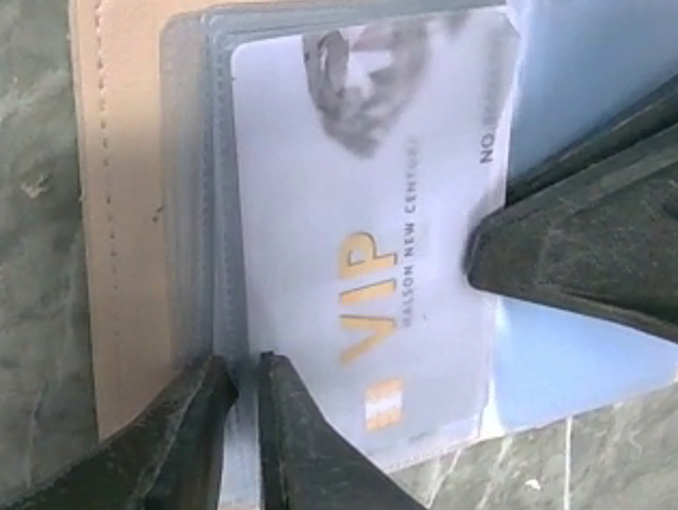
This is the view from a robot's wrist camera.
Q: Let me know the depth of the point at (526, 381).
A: 191 mm.
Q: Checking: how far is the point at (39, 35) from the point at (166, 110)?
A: 23 mm.
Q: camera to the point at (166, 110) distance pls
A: 135 mm.
